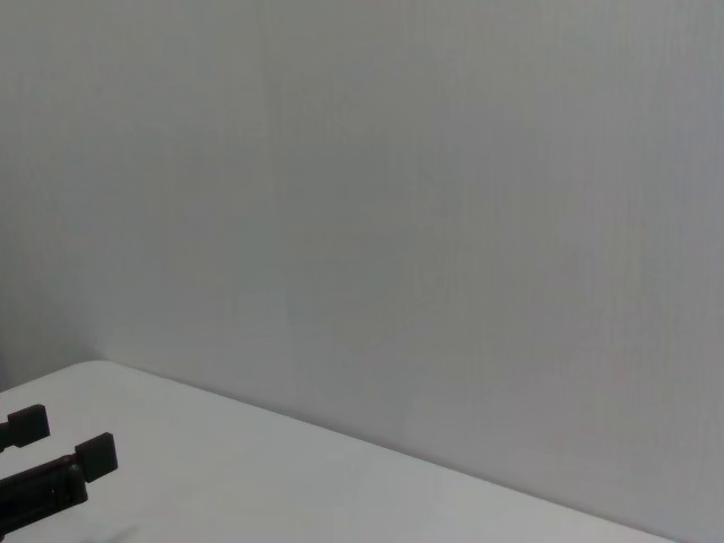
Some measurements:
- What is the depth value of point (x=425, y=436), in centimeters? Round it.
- 50 cm
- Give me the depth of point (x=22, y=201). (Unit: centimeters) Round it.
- 77 cm
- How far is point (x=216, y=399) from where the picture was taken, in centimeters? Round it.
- 64 cm
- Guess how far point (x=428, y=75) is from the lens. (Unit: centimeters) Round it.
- 41 cm
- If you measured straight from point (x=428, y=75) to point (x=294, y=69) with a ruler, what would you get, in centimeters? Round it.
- 11 cm
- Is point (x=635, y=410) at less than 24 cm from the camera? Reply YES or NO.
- NO
